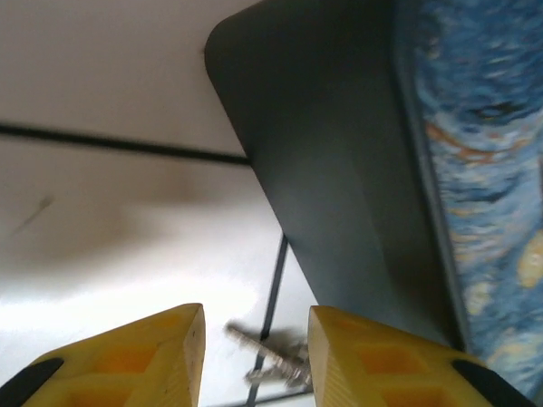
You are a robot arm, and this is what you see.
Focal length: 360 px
Moving straight along its axis, the tool tip reaches the level of the key at (287, 369) after 3 cm.
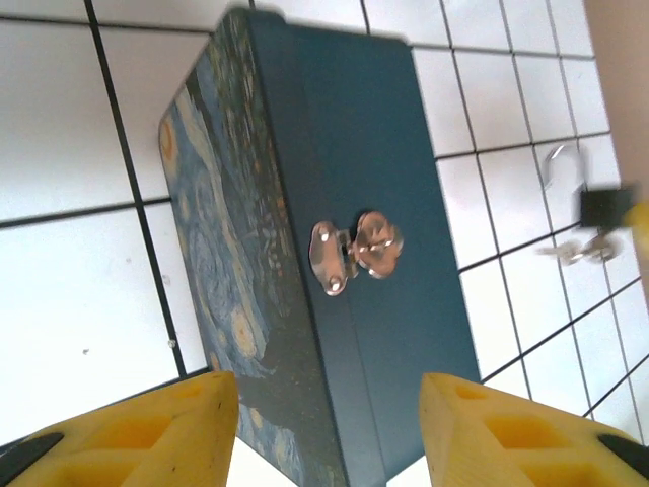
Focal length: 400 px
Moving straight along its axis, the tool tip reaches the level of the padlock at (605, 206) after 16 cm.
